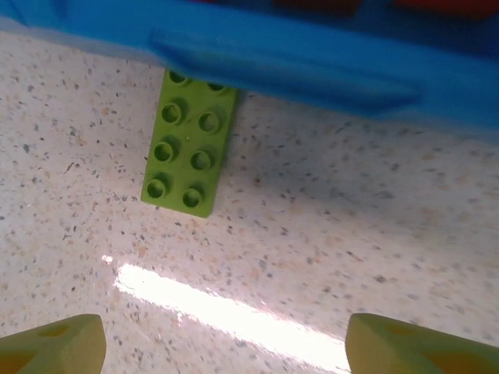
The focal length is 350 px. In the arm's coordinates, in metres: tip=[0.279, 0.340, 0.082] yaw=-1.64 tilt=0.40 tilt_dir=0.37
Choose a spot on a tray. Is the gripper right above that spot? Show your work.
Tray: at (289, 68)
Where the gripper would land: (248, 264)
Error right in the picture ≈ 0.017 m
Error up in the picture ≈ 0.071 m
Picture right, in the arm's axes = (cos(yaw), sin(yaw)) = (cos(-1.64), sin(-1.64)) = (-0.069, -0.998)
Picture up, in the arm's axes = (-sin(yaw), cos(yaw)) = (0.998, -0.069)
Move = error right × picture right + error up × picture up = 0.017 × (-0.069, -0.998) + 0.071 × (0.998, -0.069) = (0.070, -0.022) m
Goal = tip + move = (0.279, 0.340) + (0.070, -0.022) = (0.349, 0.318) m
Length of the move = √(0.070² + (-0.022)²) = 0.073 m
Lined up (within 0.02 m)? 0.073 ≥ 0.02, so no
